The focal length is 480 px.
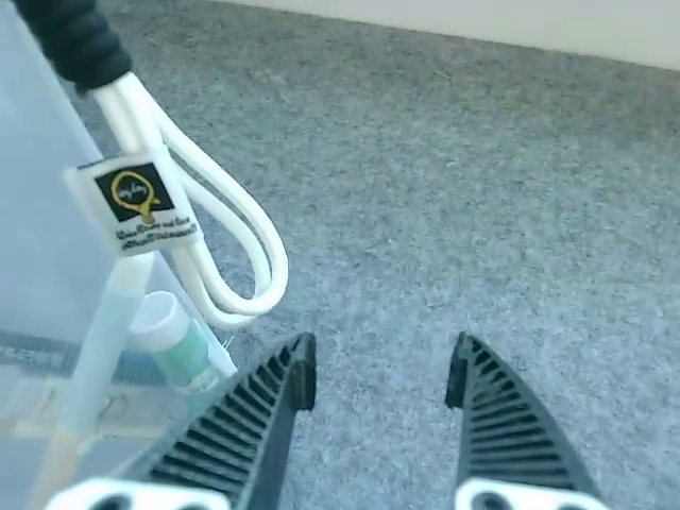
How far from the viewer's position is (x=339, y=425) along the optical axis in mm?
236

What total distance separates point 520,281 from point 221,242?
0.182 m

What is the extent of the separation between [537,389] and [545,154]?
175mm

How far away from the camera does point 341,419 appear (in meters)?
0.238

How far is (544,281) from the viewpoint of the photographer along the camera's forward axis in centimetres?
28.6

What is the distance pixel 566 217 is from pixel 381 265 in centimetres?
12.8

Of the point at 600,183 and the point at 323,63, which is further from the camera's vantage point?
the point at 323,63

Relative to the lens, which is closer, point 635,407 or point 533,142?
point 635,407

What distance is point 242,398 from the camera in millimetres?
106

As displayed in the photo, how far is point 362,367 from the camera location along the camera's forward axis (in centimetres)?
25.2

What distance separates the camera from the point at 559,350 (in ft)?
0.861

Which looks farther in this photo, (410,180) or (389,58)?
(389,58)

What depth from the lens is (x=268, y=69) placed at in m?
0.384

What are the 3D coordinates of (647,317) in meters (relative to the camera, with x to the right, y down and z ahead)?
(0.169, 0.035, 0.276)

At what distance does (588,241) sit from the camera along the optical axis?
0.303 meters

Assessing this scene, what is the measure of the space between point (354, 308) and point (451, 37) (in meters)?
0.276

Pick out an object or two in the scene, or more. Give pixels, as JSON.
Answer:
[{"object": "pouch", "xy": [44, 267]}]

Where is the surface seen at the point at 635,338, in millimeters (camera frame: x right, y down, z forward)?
(158, 46, 268)
